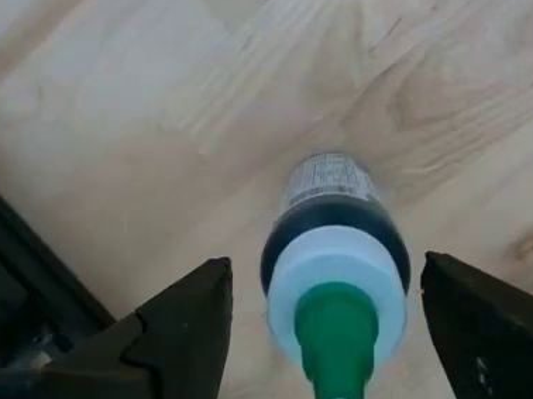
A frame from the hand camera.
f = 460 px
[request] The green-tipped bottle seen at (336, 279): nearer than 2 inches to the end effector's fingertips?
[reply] Yes
